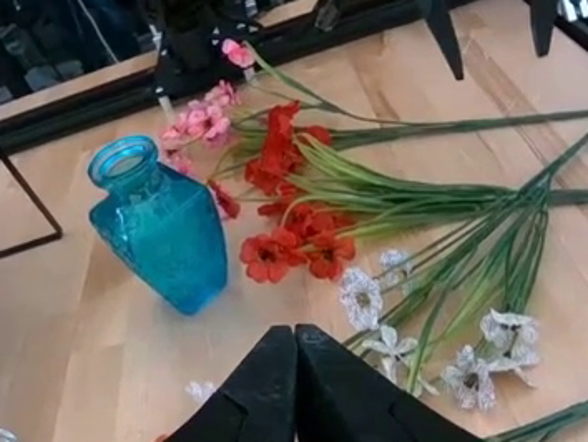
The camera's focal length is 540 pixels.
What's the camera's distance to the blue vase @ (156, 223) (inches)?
Around 13.6 inches.
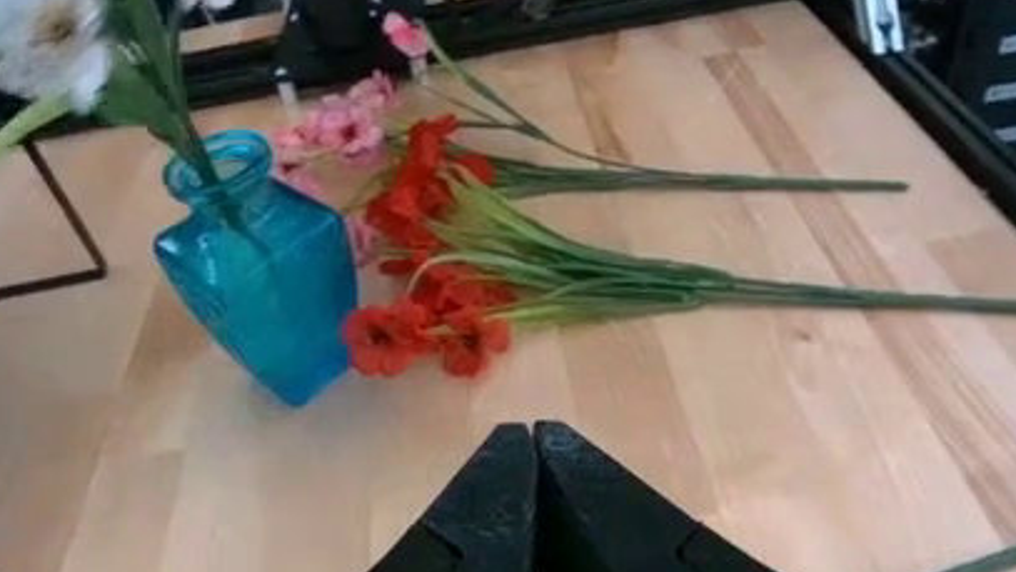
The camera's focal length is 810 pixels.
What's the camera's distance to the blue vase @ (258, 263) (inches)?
Around 13.4 inches.
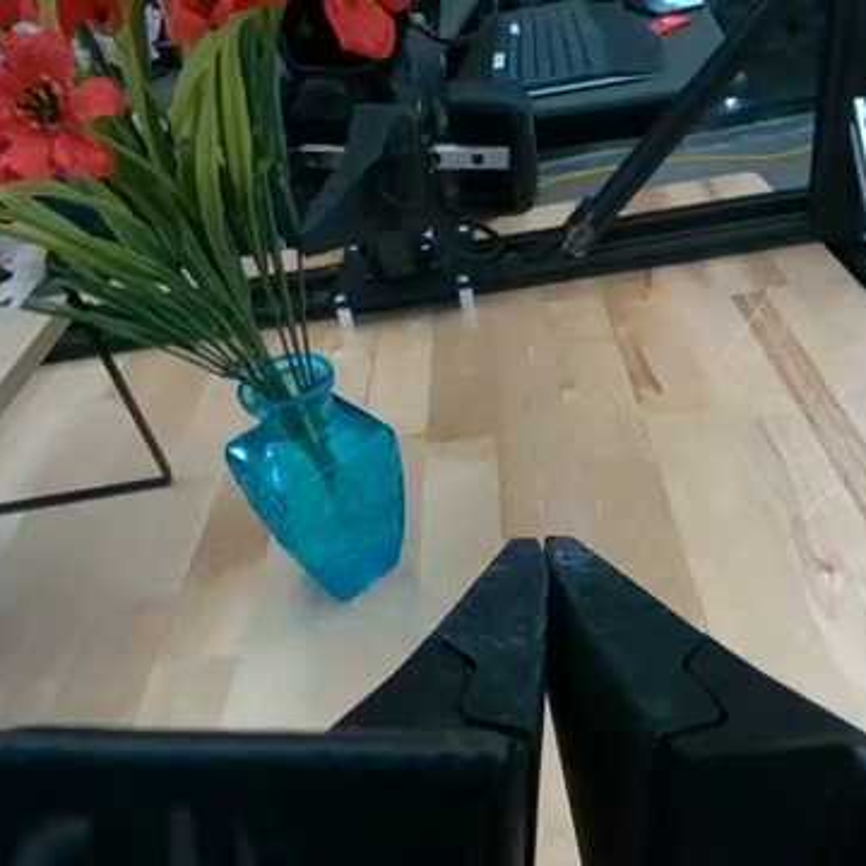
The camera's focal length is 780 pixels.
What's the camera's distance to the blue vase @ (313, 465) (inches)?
Around 14.1 inches.
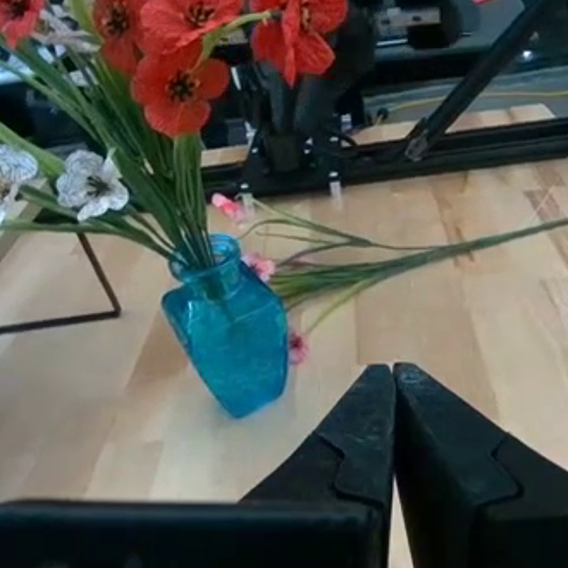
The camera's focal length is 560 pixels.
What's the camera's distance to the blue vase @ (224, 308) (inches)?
Around 14.1 inches.
